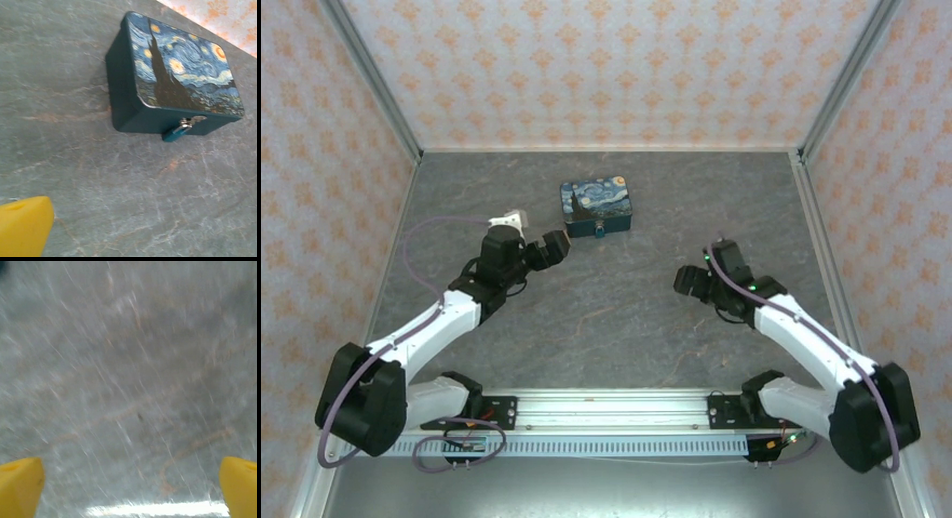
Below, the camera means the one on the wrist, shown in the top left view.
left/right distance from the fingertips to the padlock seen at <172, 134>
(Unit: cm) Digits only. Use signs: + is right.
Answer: 2.0
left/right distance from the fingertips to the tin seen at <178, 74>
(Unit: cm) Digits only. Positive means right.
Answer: 2.5
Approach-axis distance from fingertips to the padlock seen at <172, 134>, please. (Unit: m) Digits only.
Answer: 0.181
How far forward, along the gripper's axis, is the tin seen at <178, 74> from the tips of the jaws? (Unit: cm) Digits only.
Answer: 18.3
